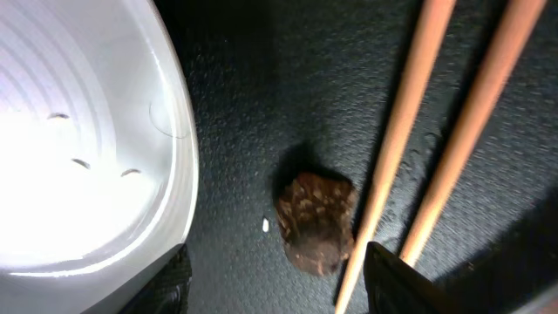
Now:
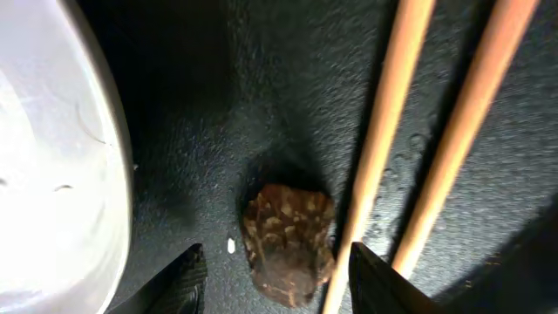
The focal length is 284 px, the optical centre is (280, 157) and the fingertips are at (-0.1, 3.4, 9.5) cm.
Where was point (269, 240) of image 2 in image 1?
[303, 218]
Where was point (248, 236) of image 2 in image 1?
[284, 216]
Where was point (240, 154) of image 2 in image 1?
[278, 147]
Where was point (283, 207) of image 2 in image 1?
[315, 191]
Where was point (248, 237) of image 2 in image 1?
[283, 216]
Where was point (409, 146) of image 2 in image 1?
[422, 143]
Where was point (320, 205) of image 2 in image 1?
[344, 191]
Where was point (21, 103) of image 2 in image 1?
[107, 103]
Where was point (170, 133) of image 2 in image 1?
[221, 127]
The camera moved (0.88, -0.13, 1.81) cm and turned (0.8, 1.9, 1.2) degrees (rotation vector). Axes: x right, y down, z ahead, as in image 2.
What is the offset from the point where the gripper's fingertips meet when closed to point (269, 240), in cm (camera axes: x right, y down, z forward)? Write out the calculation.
Same point in image 1: (303, 218)
Lens distortion: small
With the camera's turn undone = (303, 218) rotated by (-0.8, -1.9, -1.2) degrees = (295, 222)
Disparity in x = 295 - 269 = 26 px
Pixels from centre = 295 - 280 = 15 px
Depth = (focal length * move right - pixels from centre * move ahead) / disparity = (284 * 0.88 - 15 * 1.81) / 26 = (249.92 - 27.15) / 26 = 222.77 / 26 = 8.6 cm
Right of the camera = (x - centre x) * depth / focal length = (269 - 280) * 8.6 / 284 = -0.3 cm
Down from the camera = (y - centre y) * depth / focal length = (240 - 157) * 8.6 / 284 = 2.5 cm
Offset = (right, down, depth) - fingertips = (-0.3, 2.5, 8.6) - (-0.1, 3.4, 9.5) = (-0.2, -0.9, -0.9) cm
If I closed now, would that point be between the fingertips? maybe
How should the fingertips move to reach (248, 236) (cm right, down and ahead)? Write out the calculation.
Same point in image 1: (284, 216)
Lens distortion: small
With the camera's turn undone = (284, 216) rotated by (-0.8, -1.9, -1.2) degrees = (276, 220)
Disparity in x = 276 - 248 = 28 px
Pixels from centre = 276 - 280 = -4 px
Depth = (focal length * move right - pixels from centre * move ahead) / disparity = (284 * 0.88 - (-4) * 1.81) / 28 = (249.92 - (-7.24)) / 28 = 257.16 / 28 = 9.2 cm
Right of the camera = (x - centre x) * depth / focal length = (248 - 280) * 9.2 / 284 = -1.0 cm
Down from the camera = (y - centre y) * depth / focal length = (236 - 157) * 9.2 / 284 = 2.6 cm
Offset = (right, down, depth) - fingertips = (-1.0, 2.6, 9.2) - (-0.1, 3.4, 9.5) = (-0.9, -0.8, -0.3) cm
If I closed now, would that point be between the fingertips? yes
